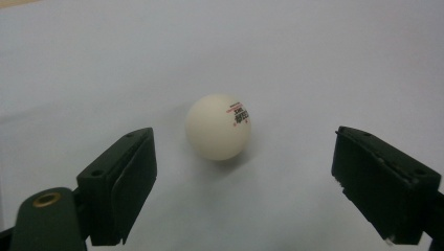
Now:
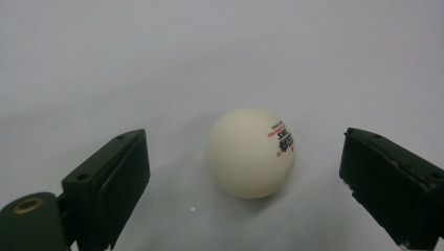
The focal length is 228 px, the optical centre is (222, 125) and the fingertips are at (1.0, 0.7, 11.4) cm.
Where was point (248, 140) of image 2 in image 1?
[213, 116]
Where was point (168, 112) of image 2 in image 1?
[157, 104]
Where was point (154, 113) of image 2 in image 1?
[147, 106]
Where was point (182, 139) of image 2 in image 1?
[169, 124]
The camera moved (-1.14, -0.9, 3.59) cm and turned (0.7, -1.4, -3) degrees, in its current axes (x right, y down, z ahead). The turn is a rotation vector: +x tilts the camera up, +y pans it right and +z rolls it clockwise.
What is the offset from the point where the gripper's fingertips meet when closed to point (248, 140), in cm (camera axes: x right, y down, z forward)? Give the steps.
In image 1: (213, 116)
Lens distortion: small
Corrected for the turn = (213, 116) rotated by (-0.7, 1.4, 3) degrees = (219, 118)
Shift in x = 219 - 248 = -29 px
Pixels from centre = 219 - 222 = -3 px
Depth = (focal length × move right - pixels from centre × move ahead) / shift = (228 × (-1.14) - (-3) × 3.59) / (-29) = (-259.92 - (-10.77)) / (-29) = -249.15 / (-29) = 8.6 cm
Right of the camera = (x - centre x) × depth / focal length = (248 - 222) × 8.6 / 228 = 1.0 cm
Down from the camera = (y - centre y) × depth / focal length = (140 - 125) × 8.6 / 228 = 0.6 cm
Offset = (right, down, depth) - fingertips = (1.0, 0.6, 8.6) - (1.0, 0.7, 11.4) = (0.0, -0.1, -2.8) cm
If I closed now, would that point be between the fingertips? maybe
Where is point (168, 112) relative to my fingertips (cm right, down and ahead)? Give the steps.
In image 1: (157, 104)
Lens distortion: small
Corrected for the turn = (157, 104) rotated by (-0.7, 1.4, 3) degrees = (164, 104)
Shift in y = 104 - 112 = -8 px, too small to triangulate
Depth by eye ≈ 13.3 cm
Right of the camera = (x - centre x) × depth / focal length = (168 - 222) × 13.3 / 228 = -3.2 cm
Down from the camera = (y - centre y) × depth / focal length = (112 - 125) × 13.3 / 228 = -0.8 cm
Offset = (right, down, depth) - fingertips = (-3.2, -0.8, 13.3) - (1.0, 0.7, 11.4) = (-4.2, -1.5, 1.9) cm
If I closed now, would that point be between the fingertips? no
